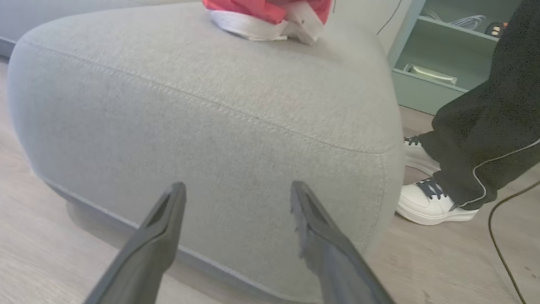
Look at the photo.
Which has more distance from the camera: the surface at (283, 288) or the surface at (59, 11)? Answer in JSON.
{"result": "surface at (59, 11)"}

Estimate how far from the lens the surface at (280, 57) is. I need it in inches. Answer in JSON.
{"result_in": 13.5}

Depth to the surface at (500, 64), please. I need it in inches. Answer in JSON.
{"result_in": 25.2}

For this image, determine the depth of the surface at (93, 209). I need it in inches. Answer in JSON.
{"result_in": 15.6}

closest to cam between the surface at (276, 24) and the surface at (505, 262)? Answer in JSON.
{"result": "surface at (276, 24)"}

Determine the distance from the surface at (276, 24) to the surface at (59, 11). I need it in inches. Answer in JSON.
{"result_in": 31.1}

